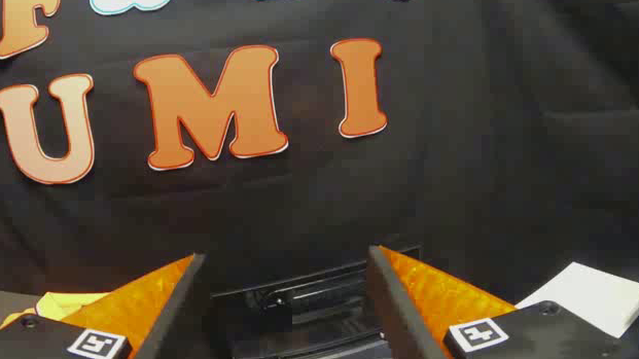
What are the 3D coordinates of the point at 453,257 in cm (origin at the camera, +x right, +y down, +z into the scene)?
(52.8, 37.7, 121.0)

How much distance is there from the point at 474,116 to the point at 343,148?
22.32 inches

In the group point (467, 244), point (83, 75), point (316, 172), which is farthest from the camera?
point (467, 244)

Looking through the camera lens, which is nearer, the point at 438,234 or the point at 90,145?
the point at 90,145

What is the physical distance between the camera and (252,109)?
81.2cm

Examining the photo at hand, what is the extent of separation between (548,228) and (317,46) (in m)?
1.182

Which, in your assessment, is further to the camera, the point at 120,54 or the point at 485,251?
the point at 485,251

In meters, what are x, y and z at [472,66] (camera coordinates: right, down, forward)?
(0.593, -0.453, 1.087)

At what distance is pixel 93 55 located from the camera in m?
0.632

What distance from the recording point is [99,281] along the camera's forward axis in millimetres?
755

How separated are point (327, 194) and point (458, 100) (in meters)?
0.607

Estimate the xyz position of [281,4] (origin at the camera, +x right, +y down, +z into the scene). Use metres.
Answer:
(-0.097, -0.543, 0.783)

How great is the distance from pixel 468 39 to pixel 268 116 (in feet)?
2.787

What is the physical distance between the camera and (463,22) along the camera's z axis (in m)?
1.041

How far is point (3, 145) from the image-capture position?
58.3cm

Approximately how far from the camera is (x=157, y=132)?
0.739 metres

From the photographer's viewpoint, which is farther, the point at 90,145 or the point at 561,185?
the point at 561,185

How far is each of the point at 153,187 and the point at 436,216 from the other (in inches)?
35.86

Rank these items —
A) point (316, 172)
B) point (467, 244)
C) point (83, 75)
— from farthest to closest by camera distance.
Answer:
point (467, 244)
point (316, 172)
point (83, 75)

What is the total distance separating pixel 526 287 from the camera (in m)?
1.169

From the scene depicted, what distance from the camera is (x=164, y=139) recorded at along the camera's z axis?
74.7cm

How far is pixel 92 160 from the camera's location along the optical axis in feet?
2.287

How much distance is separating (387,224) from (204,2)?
0.927 metres
